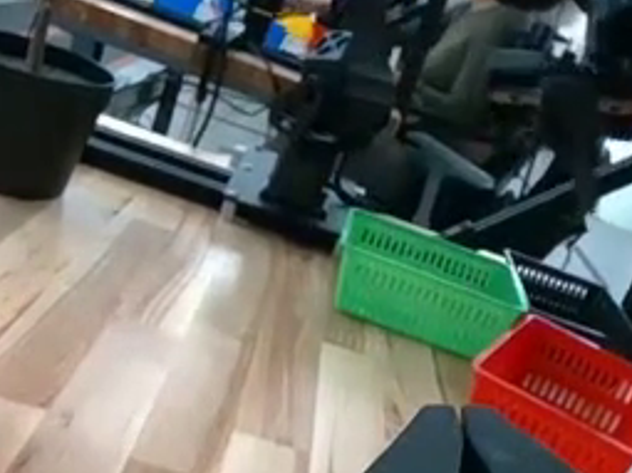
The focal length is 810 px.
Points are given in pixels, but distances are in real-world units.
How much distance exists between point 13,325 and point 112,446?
0.385 feet

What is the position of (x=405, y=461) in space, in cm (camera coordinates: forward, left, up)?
(8.3, -0.9, -2.4)

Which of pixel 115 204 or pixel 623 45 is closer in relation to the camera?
pixel 623 45

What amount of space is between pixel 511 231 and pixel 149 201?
377 millimetres

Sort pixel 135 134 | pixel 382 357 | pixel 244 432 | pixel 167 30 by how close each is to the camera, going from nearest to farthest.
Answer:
1. pixel 244 432
2. pixel 382 357
3. pixel 135 134
4. pixel 167 30

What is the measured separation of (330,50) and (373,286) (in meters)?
0.235

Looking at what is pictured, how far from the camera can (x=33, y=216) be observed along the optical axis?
63.1 cm

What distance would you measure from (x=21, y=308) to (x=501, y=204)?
0.594m

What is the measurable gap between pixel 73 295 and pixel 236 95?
1.290 m

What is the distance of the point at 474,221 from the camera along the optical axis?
34.09 inches

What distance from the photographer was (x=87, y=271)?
0.575 metres

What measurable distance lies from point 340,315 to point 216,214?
0.187 metres

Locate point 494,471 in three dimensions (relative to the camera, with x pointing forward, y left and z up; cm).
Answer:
(7.9, -1.8, -2.4)

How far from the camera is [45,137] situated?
631 mm

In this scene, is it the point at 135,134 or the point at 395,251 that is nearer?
the point at 395,251

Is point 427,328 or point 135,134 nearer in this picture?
point 427,328

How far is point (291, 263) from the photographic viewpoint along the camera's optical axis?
71.7 cm

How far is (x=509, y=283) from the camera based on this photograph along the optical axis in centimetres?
70.0

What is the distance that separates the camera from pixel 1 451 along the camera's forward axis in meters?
0.374

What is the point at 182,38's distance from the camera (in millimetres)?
1711

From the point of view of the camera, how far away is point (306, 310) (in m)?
0.633

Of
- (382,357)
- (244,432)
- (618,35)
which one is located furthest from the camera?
(382,357)

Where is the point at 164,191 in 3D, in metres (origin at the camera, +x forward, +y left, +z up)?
(0.780, 0.140, 0.040)
